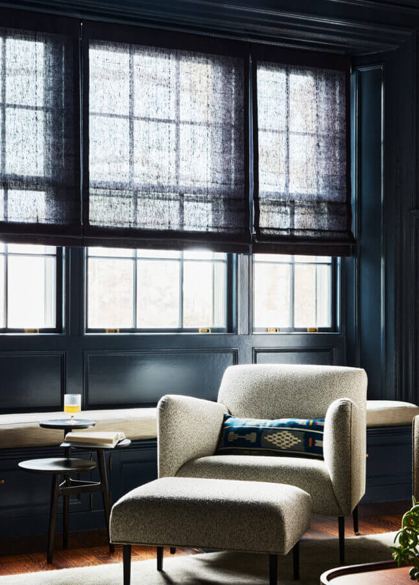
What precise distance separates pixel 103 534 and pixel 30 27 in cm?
276

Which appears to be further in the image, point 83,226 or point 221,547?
point 83,226

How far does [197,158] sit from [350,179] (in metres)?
1.08

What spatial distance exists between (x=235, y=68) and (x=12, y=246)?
175 centimetres

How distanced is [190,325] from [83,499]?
131 centimetres

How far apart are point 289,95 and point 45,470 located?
9.36ft

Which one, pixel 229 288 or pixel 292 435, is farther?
pixel 229 288

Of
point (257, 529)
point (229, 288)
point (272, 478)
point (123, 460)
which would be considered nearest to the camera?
point (257, 529)

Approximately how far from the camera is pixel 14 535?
3.82 m

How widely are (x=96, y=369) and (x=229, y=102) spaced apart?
1.82 meters

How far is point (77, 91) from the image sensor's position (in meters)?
4.36

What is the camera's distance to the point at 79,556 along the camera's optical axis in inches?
137

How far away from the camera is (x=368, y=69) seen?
200 inches

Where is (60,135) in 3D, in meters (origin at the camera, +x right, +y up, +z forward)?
(-0.83, 0.88, 4.32)

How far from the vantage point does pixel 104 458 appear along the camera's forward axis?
3940mm

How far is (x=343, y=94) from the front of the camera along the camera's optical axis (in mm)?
5065

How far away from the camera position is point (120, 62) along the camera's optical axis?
4484mm

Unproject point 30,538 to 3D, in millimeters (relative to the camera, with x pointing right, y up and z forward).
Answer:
(-897, -1233, 3825)

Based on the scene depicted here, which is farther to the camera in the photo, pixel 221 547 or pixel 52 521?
pixel 52 521

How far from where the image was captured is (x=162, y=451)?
11.0ft

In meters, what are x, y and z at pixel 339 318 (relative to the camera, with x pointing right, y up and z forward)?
(0.87, -0.17, 5.13)

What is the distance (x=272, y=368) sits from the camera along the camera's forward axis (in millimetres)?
3924

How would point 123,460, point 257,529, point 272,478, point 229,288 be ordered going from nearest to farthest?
1. point 257,529
2. point 272,478
3. point 123,460
4. point 229,288
